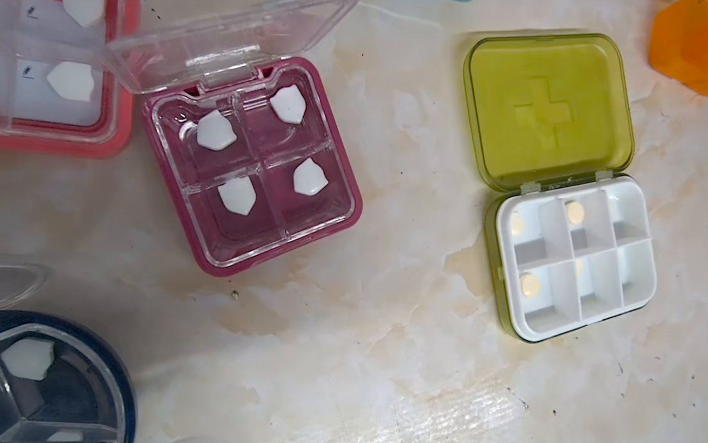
Quick check: how far is the spot at <260, 417> from the maroon pillbox @ <252, 164>?
Approximately 0.096 m.
Quick check: how far is the spot at <209, 237> from the spot at <265, 136>?
Approximately 0.044 m.
Quick check: how far is the spot at <240, 259> from the spot at <594, 421>?
Approximately 0.203 m.
Quick check: how far is the spot at <355, 349> from the spot at <465, 248>?
Approximately 0.071 m.
What's the distance from my viewpoint to the maroon pillbox @ <252, 164>?
It's 0.174 m away.
Distance from camera: which is greater, the spot at <355, 349> or the spot at <594, 421>?
My answer is the spot at <594, 421>.
